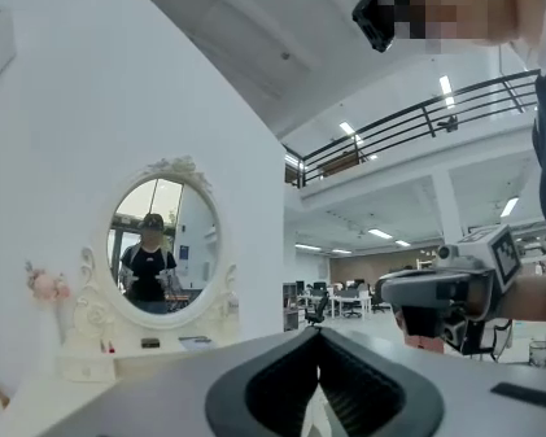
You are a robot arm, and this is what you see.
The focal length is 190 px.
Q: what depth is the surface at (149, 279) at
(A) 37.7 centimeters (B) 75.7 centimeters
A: B
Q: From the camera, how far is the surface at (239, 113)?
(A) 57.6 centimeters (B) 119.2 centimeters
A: B
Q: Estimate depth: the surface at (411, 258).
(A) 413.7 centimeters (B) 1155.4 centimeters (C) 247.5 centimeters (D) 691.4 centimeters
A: A
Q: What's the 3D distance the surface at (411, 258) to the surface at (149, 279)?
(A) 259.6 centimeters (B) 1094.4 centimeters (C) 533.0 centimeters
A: C
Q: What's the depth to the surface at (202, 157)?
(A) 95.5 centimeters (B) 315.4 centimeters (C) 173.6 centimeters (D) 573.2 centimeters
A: A
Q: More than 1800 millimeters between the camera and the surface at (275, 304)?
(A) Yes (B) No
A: B
